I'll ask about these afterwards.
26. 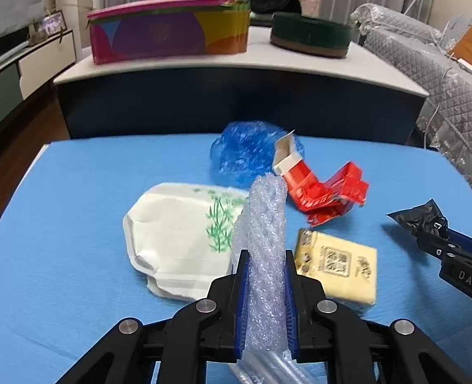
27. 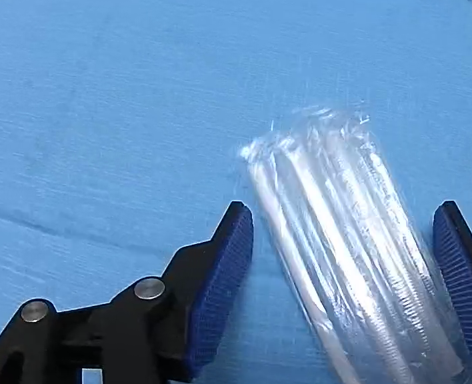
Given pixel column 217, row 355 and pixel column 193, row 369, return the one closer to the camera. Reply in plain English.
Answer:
Pixel column 193, row 369.
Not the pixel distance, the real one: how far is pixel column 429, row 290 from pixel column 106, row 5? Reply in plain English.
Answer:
Somewhere around 7.6 inches.
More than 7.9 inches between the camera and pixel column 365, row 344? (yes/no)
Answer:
No
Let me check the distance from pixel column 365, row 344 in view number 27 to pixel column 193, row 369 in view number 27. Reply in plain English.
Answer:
Somewhere around 2.3 inches.
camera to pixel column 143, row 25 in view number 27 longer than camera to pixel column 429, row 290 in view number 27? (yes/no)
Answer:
Yes
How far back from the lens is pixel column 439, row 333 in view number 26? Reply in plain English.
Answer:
The camera is 5.8 inches from pixel column 439, row 333 in view number 26.
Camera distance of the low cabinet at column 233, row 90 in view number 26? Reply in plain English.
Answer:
Around 12.4 inches.
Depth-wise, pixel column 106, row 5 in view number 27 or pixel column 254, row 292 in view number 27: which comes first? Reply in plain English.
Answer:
Pixel column 254, row 292 in view number 27, by the look of it.
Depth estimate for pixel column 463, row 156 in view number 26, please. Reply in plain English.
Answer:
Pixel column 463, row 156 in view number 26 sits about 24.9 inches away.
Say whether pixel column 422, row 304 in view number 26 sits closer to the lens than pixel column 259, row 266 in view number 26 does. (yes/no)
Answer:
No
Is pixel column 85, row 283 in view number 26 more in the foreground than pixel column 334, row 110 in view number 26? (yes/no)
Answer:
Yes
